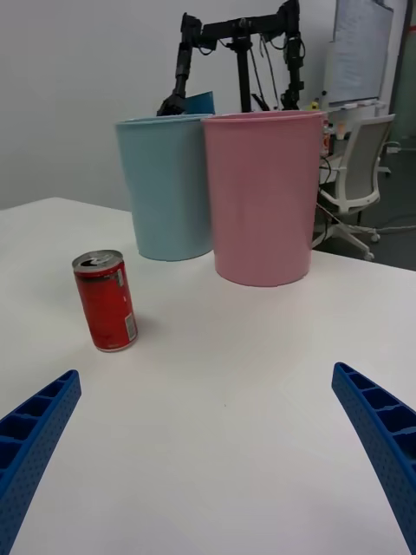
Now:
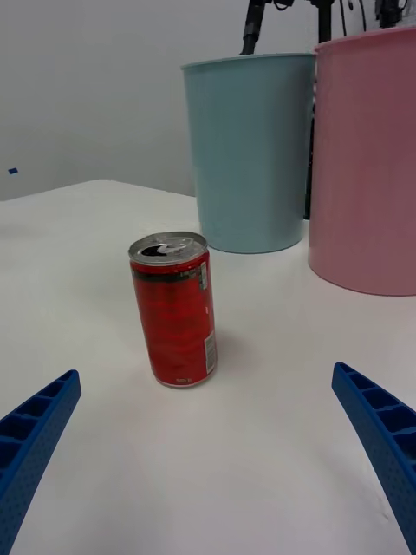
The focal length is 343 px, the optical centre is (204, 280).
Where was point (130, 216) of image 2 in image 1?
[80, 230]
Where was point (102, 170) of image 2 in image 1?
[55, 182]
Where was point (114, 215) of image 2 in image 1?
[66, 230]
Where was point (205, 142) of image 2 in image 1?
[134, 178]
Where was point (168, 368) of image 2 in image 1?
[102, 338]
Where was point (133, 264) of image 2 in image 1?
[75, 272]
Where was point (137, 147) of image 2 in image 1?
[88, 160]
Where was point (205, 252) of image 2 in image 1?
[121, 262]
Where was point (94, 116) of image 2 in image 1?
[45, 131]
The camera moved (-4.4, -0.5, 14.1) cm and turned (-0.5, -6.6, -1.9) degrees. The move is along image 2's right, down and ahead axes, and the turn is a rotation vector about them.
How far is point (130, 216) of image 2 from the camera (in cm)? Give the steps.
In image 1: (80, 230)
Lens distortion: small
Corrected for the turn = (80, 230) rotated by (0.5, 6.6, 1.9) degrees = (125, 225)
Parallax in y = 225 - 216 = 9 px, too small to triangulate
Depth by eye ≈ 63.7 cm
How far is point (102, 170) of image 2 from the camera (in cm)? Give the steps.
In image 1: (55, 182)
Lens distortion: small
Corrected for the turn = (55, 182) rotated by (0.5, 6.6, 1.9) degrees = (103, 179)
Parallax in y = 179 - 170 = 9 px, too small to triangulate
Depth by eye ≈ 152.9 cm
